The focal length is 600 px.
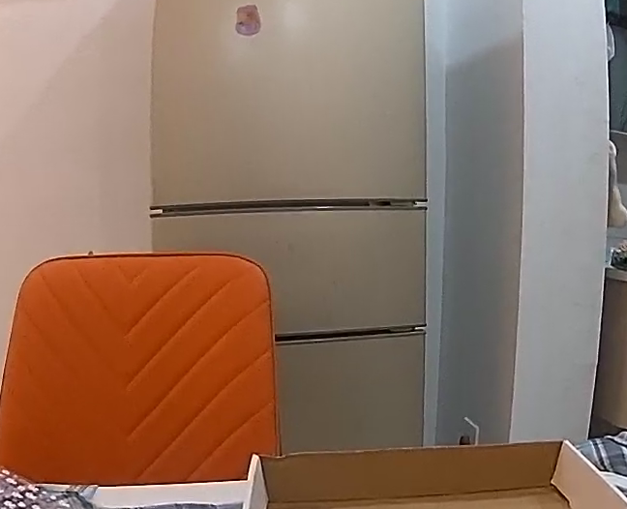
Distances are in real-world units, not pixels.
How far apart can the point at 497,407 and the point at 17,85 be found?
1529 millimetres

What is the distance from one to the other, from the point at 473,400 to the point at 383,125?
790 millimetres

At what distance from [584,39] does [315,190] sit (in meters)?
0.765

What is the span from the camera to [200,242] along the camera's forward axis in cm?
106.8

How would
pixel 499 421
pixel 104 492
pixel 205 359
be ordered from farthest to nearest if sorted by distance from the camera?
pixel 499 421
pixel 205 359
pixel 104 492

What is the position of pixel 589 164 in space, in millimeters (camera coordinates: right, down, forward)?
(633, -228, 1276)

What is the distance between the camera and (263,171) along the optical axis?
1.079 meters

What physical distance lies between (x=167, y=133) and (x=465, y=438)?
1.078m

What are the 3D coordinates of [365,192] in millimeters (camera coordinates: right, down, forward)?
(95, -118, 1114)

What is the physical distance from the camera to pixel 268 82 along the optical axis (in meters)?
1.069

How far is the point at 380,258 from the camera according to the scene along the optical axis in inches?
44.41

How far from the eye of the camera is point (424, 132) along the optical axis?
112.8 cm

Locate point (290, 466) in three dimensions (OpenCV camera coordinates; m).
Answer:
(-0.018, 0.151, 0.408)

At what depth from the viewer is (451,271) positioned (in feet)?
5.427

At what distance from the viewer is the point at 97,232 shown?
5.017ft

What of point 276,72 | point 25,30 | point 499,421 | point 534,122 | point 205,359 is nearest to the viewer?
point 205,359

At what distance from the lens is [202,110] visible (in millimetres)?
1053

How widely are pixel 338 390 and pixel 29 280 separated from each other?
25.21 inches

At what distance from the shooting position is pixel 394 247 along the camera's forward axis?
44.58 inches

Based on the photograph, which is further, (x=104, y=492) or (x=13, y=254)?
(x=13, y=254)

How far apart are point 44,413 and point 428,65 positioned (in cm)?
141.5

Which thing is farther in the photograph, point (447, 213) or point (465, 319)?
point (447, 213)

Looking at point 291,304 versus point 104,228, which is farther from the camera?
point 104,228
